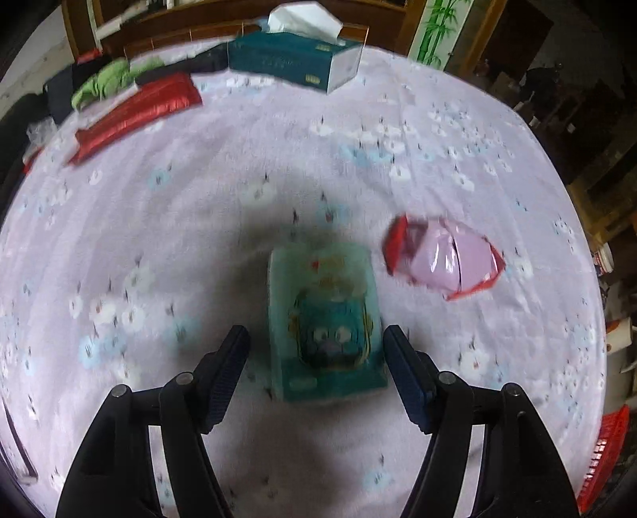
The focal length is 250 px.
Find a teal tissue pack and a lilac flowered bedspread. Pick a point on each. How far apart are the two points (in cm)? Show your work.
Teal tissue pack: at (326, 338), depth ~ 10.6 cm
Lilac flowered bedspread: at (133, 256), depth ~ 13.2 cm
Gap in the image plane ~ 13.4 cm
Depth gap = 13.2 - 10.6 = 2.6 cm
Distance = sqrt(gap in the image plane**2 + depth gap**2) = sqrt(13.4**2 + 2.6**2) = 13.6 cm
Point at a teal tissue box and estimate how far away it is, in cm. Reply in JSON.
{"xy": [315, 63], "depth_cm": 18.8}
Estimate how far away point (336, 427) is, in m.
0.110
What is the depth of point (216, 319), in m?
0.125
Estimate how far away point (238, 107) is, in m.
0.198
